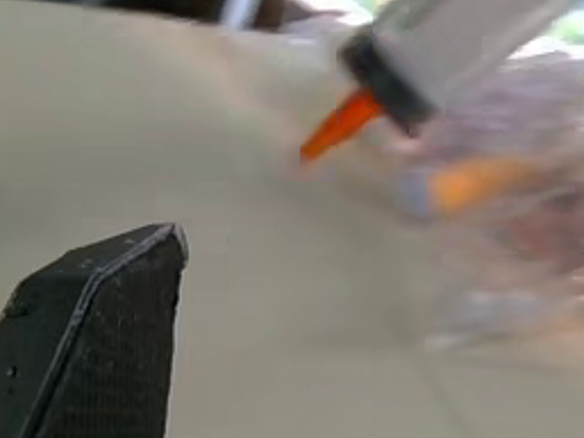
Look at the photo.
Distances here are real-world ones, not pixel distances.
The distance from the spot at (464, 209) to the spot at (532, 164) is 65 millimetres.
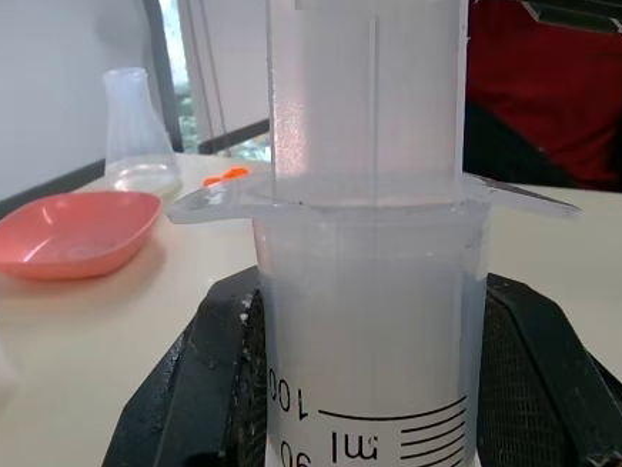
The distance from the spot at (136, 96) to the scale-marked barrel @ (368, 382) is 587 millimetres.
